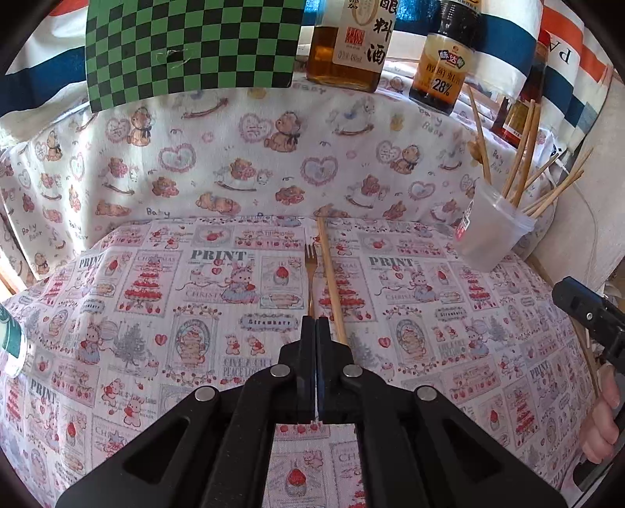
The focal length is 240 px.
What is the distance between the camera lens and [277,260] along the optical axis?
221mm

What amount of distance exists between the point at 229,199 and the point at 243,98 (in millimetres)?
106

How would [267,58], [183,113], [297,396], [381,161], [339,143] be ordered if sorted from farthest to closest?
1. [381,161]
2. [339,143]
3. [183,113]
4. [267,58]
5. [297,396]

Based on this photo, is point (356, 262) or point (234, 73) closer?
point (234, 73)

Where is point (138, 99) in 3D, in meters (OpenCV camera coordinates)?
(-0.133, -0.124, 0.116)

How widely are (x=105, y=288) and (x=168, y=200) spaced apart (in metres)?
0.113

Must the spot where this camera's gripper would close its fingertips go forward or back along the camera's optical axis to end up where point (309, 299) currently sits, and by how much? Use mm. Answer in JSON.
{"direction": "forward", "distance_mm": 66}

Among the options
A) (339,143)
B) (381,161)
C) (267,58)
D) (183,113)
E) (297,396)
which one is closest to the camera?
(297,396)

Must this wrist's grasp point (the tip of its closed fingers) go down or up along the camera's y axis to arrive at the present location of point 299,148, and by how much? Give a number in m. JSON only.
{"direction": "up", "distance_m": 0.135}

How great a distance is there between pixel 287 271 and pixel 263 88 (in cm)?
16.0

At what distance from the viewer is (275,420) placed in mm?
63

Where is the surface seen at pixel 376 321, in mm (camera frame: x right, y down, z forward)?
(55, 51, 192)

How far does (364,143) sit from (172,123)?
175 millimetres

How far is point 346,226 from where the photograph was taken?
0.269 meters

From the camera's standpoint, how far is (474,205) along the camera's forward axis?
23.6cm

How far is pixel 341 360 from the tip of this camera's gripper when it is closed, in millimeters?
46

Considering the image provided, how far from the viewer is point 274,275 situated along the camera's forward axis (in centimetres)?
20.8

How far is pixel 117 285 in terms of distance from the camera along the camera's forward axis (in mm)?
169

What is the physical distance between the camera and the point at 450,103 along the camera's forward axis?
0.668ft

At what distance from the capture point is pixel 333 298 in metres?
0.195

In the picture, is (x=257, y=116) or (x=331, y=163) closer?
(x=257, y=116)

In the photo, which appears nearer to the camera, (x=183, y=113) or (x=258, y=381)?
(x=258, y=381)

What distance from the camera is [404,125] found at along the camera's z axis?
7.68 inches

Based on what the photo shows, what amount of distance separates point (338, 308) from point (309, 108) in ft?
0.550

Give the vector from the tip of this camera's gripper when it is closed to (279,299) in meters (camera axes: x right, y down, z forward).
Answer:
(-0.025, -0.004, 0.063)

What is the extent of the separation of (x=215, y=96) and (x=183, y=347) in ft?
0.641

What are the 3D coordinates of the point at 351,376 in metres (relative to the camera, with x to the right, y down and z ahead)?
(0.014, 0.039, 0.074)
